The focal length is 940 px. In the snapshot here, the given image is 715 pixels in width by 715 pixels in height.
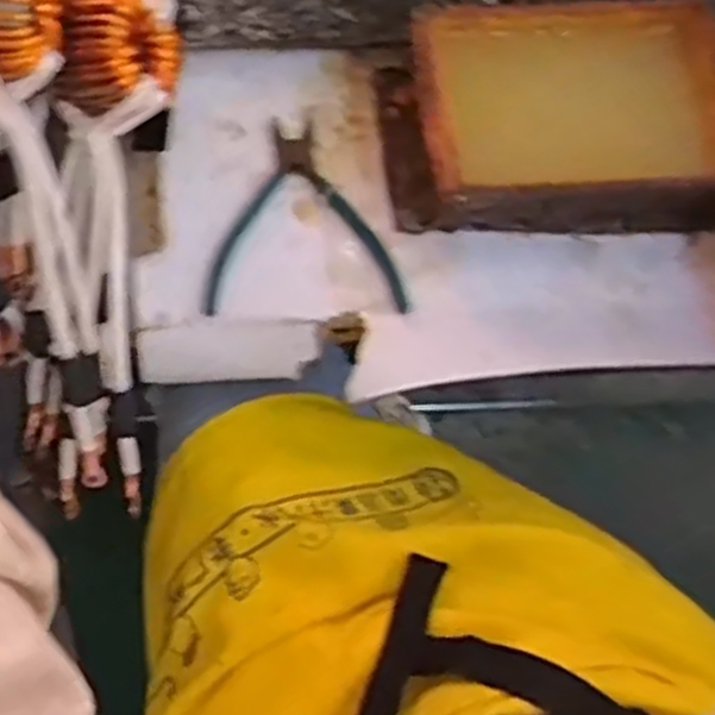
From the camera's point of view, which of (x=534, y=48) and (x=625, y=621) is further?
(x=534, y=48)

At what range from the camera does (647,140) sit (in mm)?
637

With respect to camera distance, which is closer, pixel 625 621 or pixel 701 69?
pixel 625 621

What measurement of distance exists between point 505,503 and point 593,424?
968 millimetres

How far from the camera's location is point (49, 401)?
1.901 feet

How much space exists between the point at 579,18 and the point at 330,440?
0.33 m

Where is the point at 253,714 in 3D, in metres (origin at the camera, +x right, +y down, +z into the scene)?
(-0.060, 0.200, 0.542)

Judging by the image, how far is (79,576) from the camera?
970 mm

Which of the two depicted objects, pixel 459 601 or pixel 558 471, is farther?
pixel 558 471

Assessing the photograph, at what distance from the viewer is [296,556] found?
1.880 feet

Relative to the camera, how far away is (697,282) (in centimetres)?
67.3

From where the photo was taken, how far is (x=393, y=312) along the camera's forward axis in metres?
0.61

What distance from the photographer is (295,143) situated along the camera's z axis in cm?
62.2

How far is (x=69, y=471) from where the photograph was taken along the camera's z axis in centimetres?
57.1

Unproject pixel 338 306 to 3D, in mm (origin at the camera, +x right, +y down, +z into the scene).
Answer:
(-14, -33, 606)

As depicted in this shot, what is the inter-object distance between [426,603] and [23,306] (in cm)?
30.0

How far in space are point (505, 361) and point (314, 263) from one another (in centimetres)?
13.4

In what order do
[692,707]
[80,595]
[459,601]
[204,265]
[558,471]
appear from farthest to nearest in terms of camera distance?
1. [558,471]
2. [80,595]
3. [204,265]
4. [459,601]
5. [692,707]

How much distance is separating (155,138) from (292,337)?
15.8 centimetres

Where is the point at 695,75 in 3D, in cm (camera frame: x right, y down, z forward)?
(21.6, -18.4, 63.8)

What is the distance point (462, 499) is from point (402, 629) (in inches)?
5.11

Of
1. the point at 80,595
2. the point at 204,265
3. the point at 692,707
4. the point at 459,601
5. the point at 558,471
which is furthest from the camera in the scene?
the point at 558,471

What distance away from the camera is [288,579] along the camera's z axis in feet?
1.86
